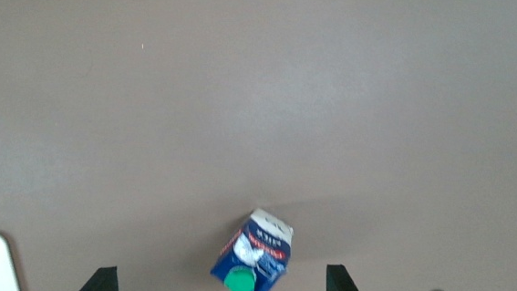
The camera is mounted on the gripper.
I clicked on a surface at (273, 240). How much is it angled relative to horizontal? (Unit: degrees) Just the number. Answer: 81
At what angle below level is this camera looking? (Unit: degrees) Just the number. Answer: 89
